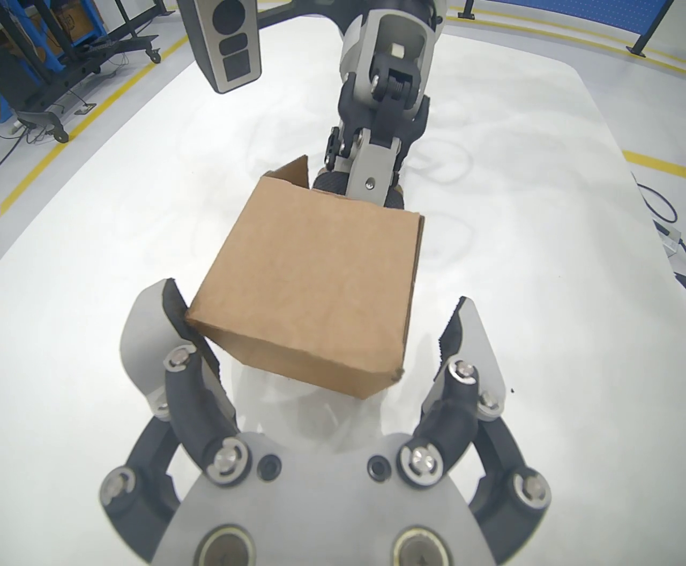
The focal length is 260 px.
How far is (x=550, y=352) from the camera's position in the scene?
0.559 feet

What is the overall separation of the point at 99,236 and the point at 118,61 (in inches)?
112.00

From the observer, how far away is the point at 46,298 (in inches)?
7.38

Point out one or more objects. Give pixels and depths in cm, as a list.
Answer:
- carton [315, 290]: 10.2 cm

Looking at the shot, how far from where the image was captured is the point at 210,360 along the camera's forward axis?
0.092 metres

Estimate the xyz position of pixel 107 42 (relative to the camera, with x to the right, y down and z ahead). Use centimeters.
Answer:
(-168.9, -188.6, 172.7)

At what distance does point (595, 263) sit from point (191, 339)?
0.303 meters

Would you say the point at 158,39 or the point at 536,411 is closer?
the point at 536,411

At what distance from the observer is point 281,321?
0.096 m

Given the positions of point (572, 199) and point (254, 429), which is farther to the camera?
point (572, 199)

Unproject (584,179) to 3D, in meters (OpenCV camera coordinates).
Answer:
(0.274, -0.116, 0.254)

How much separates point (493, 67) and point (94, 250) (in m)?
0.565

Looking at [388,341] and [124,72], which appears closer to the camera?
[388,341]

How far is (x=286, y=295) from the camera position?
10.1cm

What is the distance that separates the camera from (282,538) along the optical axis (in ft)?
0.158

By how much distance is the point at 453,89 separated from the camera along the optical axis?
328mm

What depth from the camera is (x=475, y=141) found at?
27.6cm

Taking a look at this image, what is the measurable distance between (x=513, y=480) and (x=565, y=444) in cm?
13.8
